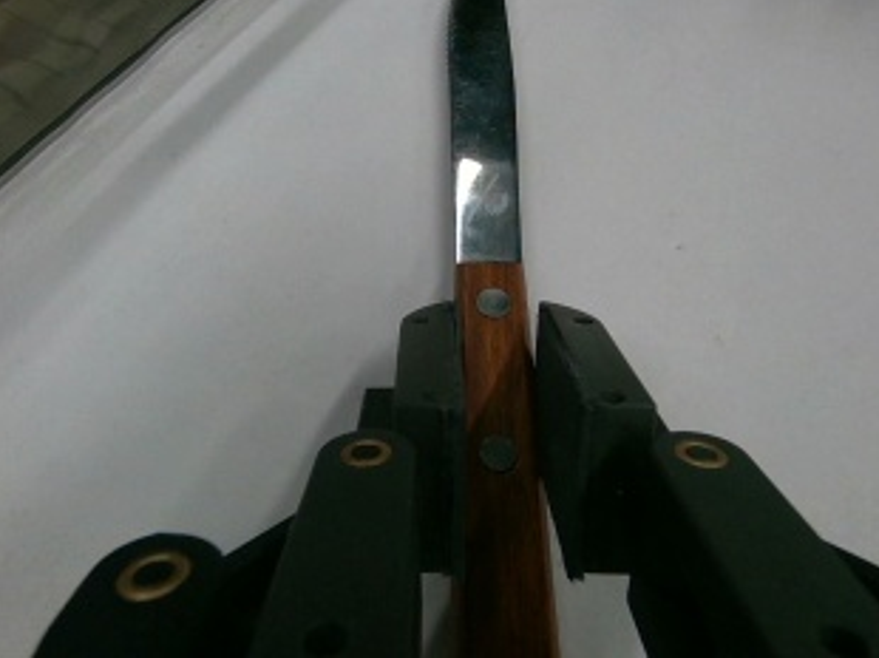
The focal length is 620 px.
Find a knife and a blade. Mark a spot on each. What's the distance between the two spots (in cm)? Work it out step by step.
Knife: pixel (503, 594), depth ≈ 7.7 cm
Blade: pixel (480, 120), depth ≈ 12.8 cm
Difference across the image ≈ 7.5 cm
Depth difference = 12.8 - 7.7 = 5.1 cm
Straight-line distance = √(difference across the image² + depth difference²) = √(7.5² + 5.1²) = 9.1 cm
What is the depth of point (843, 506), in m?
0.105
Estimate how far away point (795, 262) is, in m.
0.128
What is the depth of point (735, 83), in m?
0.153
